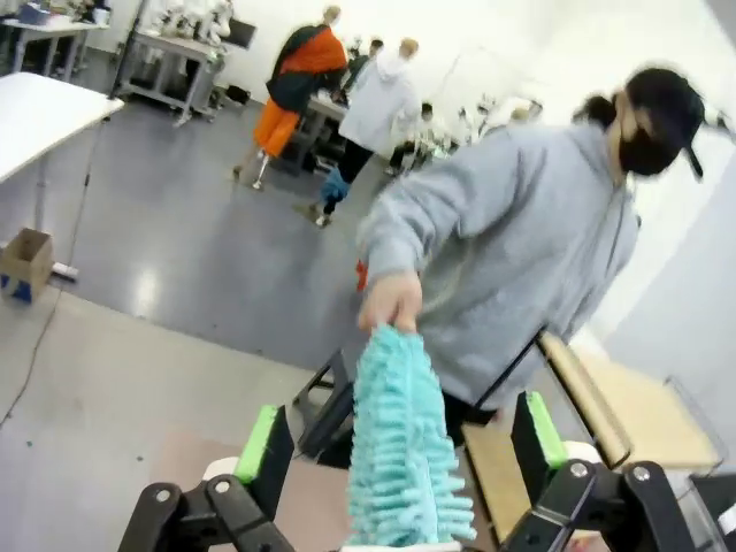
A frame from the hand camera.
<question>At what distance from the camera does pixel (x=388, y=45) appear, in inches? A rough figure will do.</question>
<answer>It's 197in away.</answer>
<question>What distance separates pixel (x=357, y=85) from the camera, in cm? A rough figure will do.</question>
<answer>Close to 282cm.</answer>
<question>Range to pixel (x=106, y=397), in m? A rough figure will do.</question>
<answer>Around 1.31m.</answer>
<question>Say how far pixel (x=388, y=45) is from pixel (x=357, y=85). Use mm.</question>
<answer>My estimate is 2818mm.</answer>
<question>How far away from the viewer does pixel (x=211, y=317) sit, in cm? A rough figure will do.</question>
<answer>Estimated at 195cm.</answer>
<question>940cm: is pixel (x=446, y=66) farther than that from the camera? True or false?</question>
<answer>False</answer>
